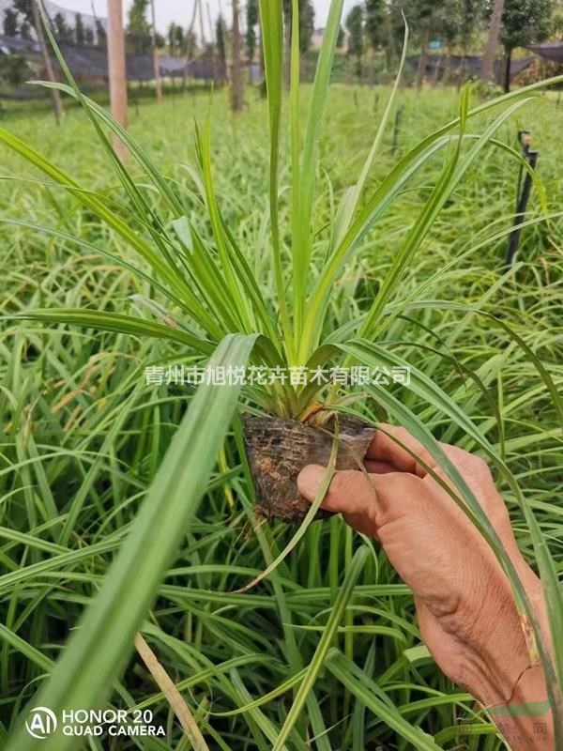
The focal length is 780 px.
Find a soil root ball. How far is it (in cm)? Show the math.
Pixel: (295, 454)
Endpoints: (254, 481), (365, 422)
Apparent size = sqrt((365 - 254)^2 + (481 - 422)^2) = 126 px
Actual size ≈ 8.8 cm
Depth = focal length * actual size / apparent size = 780 * 8.8 / 126 = 54.5 cm
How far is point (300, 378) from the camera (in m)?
0.55
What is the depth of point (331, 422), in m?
0.56
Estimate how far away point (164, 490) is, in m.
0.31
